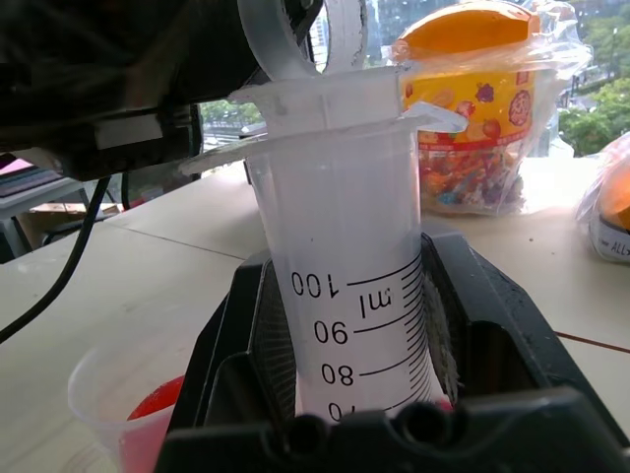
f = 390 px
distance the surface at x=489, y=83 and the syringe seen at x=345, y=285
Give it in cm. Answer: Looks like 40.1 centimeters.
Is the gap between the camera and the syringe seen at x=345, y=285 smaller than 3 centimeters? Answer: nope
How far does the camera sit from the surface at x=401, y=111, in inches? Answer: Maybe 2.9 inches.
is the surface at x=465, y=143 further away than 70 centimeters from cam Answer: nope
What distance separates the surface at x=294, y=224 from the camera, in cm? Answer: The camera is 7.4 centimeters from the surface at x=294, y=224.
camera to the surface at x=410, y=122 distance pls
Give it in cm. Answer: Estimated at 7.2 centimeters.
